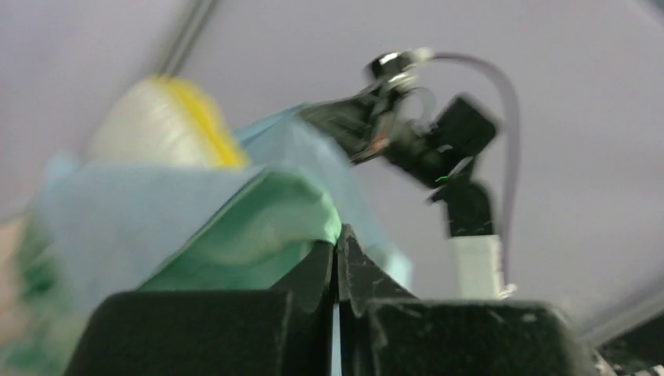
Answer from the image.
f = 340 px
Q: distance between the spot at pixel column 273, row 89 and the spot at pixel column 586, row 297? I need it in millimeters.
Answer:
791mm
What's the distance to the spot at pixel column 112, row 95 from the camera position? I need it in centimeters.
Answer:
62.6cm
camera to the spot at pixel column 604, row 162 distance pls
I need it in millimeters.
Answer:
633mm
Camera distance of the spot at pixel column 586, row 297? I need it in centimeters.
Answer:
70.4cm
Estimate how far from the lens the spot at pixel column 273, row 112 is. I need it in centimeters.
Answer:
71.4cm
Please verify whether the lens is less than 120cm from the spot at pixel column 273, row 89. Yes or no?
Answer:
Yes
